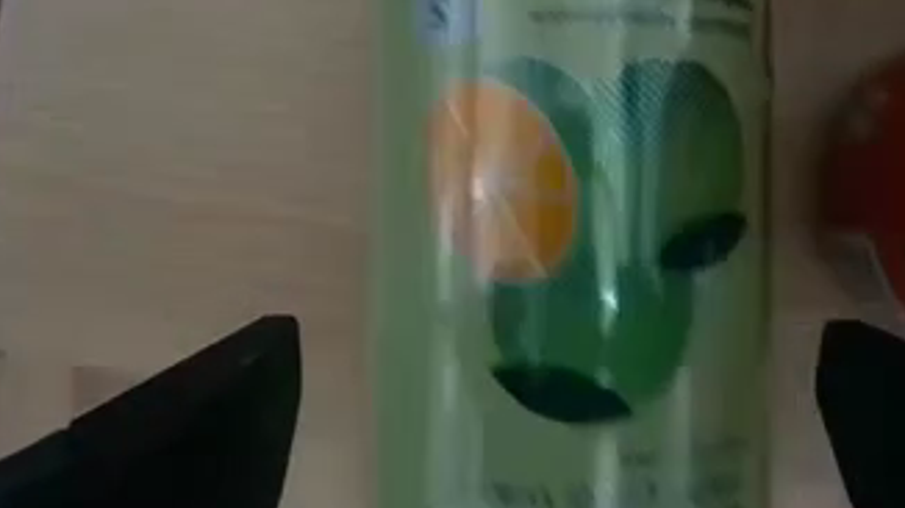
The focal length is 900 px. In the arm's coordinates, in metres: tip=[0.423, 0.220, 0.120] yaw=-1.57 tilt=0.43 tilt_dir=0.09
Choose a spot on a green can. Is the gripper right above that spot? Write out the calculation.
Green can: pixel (573, 229)
Where the gripper would land: (568, 357)
Error right in the picture ≈ 0.001 m
Error up in the picture ≈ 0.017 m
Picture right, in the arm's axes = (cos(yaw), sin(yaw)) = (cos(-1.57), sin(-1.57)) = (0.001, -1.000)
Picture up, in the arm's axes = (-sin(yaw), cos(yaw)) = (1.000, 0.001)
Move = error right × picture right + error up × picture up = 0.001 × (0.001, -1.000) + 0.017 × (1.000, 0.001) = (0.017, -0.001) m
Goal = tip + move = (0.423, 0.220) + (0.017, -0.001) = (0.440, 0.219) m
Distance to move = √(0.017² + (-0.001)²) = 0.017 m
Lined up (within 0.02 m)? 0.017 < 0.02, so yes
